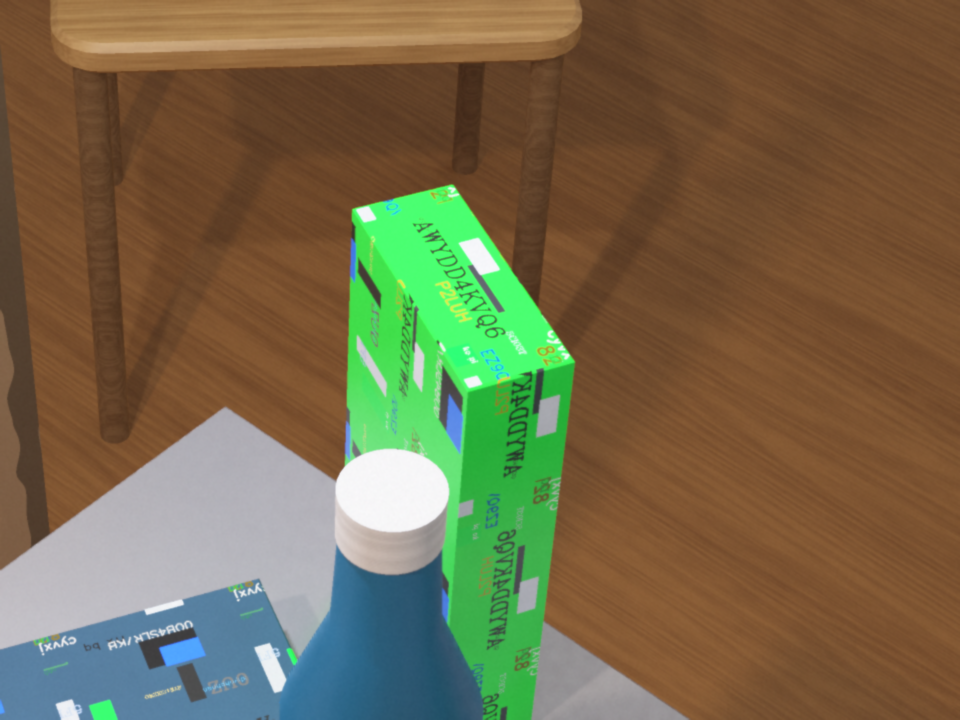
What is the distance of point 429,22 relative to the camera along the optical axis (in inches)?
74.96

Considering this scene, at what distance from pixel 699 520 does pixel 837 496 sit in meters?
0.139

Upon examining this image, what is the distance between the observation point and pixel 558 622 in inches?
80.51

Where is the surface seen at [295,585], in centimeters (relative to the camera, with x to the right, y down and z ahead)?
(-7.1, 8.7, 89.1)

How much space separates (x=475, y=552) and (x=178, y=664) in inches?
5.05

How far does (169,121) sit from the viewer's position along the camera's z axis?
2529 mm

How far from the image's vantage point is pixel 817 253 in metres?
2.433

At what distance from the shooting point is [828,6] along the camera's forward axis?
9.074 feet

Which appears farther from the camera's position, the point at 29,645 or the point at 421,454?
the point at 29,645

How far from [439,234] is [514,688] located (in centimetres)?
17.4

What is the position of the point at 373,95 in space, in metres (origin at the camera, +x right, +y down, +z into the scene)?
(-0.119, -0.296, 2.585)

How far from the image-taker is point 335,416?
2215 millimetres

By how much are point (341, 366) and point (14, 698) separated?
146.4 centimetres

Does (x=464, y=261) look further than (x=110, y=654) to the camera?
No

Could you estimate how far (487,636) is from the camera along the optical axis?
798mm

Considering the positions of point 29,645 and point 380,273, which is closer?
point 380,273

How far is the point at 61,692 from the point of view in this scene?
0.809 metres

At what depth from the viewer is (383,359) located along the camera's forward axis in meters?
0.777

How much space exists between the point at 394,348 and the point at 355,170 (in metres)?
1.738

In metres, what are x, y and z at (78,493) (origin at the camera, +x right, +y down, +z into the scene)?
(-0.369, 0.123, 2.123)

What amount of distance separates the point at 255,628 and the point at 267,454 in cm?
12.1
